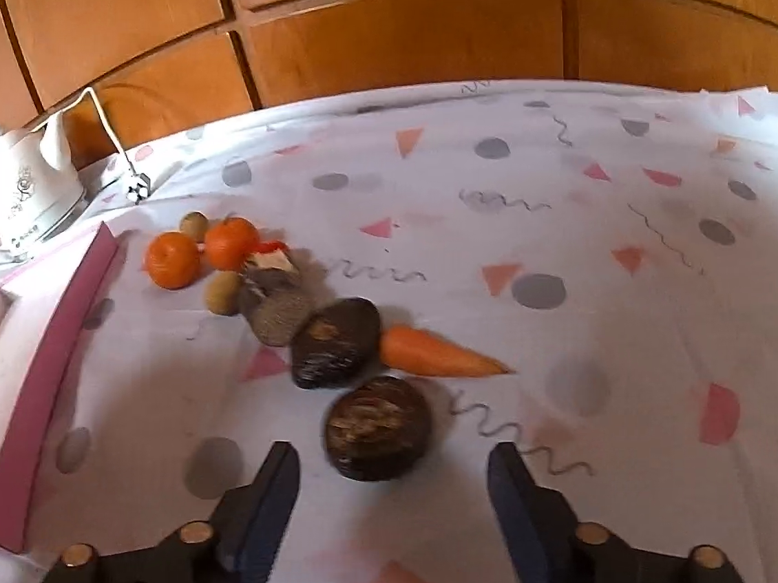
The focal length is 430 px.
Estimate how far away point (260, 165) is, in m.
0.354
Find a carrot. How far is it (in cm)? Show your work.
Pixel: (407, 348)
Endpoints: (380, 341), (495, 374)
Size in pixels = √((495 - 380)² + (374 - 341)²) = 120 px
Real size ≈ 5.4 cm
Distance = focal length · real size / size in pixels = 430 · 5.4 / 120 = 19.4 cm
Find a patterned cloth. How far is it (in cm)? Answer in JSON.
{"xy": [728, 373], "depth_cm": 16.4}
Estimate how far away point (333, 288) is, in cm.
24.9
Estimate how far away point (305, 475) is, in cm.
16.8
